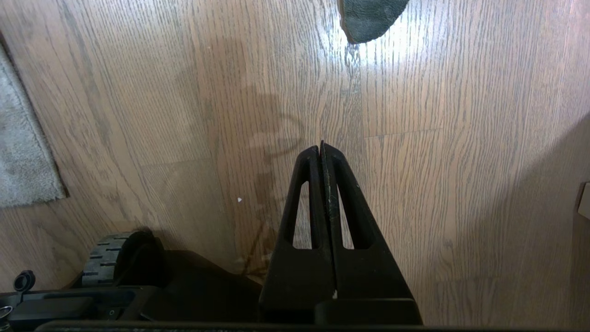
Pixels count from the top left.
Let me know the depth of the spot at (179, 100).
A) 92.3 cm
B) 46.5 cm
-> B) 46.5 cm
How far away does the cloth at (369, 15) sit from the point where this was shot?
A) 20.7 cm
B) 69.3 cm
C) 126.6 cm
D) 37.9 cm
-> D) 37.9 cm
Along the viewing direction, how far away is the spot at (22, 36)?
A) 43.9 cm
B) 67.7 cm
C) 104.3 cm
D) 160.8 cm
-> A) 43.9 cm
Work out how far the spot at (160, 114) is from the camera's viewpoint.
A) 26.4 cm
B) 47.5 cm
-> B) 47.5 cm
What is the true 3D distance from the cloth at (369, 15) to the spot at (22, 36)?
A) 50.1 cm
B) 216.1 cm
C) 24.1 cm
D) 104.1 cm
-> A) 50.1 cm
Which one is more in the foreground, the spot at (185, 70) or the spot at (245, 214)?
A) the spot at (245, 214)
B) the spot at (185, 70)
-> B) the spot at (185, 70)
